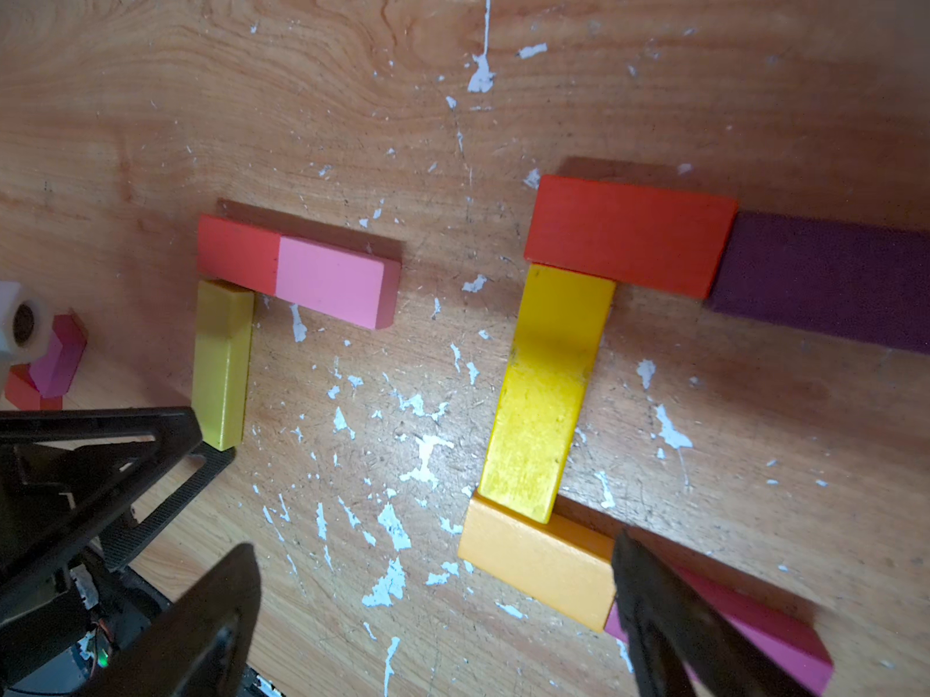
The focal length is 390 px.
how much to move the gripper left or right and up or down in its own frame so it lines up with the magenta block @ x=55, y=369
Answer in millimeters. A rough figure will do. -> left 296mm, then down 65mm
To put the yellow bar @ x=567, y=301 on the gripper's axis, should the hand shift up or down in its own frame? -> up
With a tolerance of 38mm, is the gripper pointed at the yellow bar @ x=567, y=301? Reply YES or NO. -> NO
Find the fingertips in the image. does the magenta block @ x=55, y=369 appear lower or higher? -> higher
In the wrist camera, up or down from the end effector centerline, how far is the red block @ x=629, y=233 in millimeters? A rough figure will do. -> up 60mm
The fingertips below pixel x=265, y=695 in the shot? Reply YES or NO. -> NO
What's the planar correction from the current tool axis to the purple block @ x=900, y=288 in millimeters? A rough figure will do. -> right 122mm, then up 53mm
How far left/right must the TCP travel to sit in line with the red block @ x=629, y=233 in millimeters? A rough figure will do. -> right 62mm
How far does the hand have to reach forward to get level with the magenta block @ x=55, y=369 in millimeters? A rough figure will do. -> approx. 195mm
